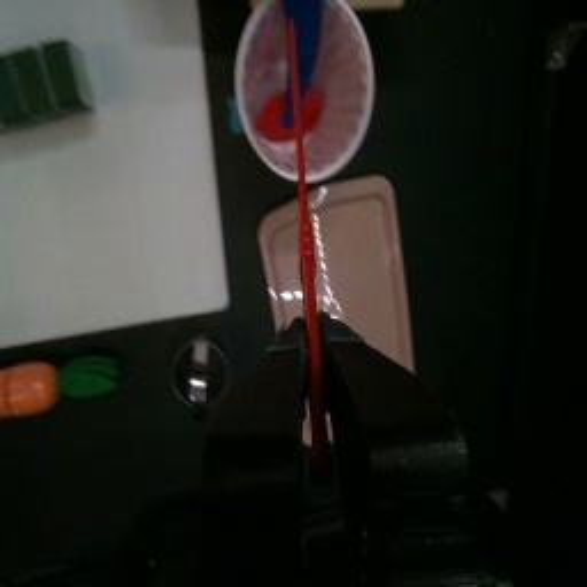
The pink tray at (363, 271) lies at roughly 396mm from the camera.
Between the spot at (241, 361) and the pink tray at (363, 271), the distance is 152mm.
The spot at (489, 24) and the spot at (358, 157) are 176mm apart.
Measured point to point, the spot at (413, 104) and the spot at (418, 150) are 36mm apart.
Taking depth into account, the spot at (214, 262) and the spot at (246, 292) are 41mm apart.
